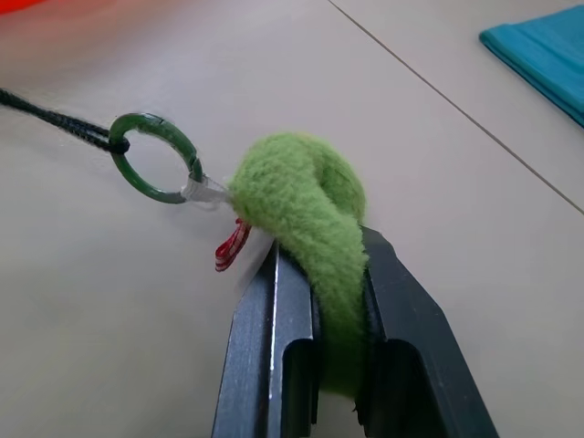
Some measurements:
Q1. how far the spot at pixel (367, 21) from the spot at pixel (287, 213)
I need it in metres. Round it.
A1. It comes to 0.19 metres.

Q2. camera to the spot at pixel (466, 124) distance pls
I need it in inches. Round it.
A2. 7 inches from the camera.

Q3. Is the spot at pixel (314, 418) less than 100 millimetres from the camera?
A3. Yes

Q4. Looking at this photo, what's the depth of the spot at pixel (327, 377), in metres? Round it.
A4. 0.06 metres from the camera.

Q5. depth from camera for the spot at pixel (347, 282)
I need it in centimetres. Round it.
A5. 6 centimetres from the camera.

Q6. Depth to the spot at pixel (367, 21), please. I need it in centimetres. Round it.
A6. It's 21 centimetres away.

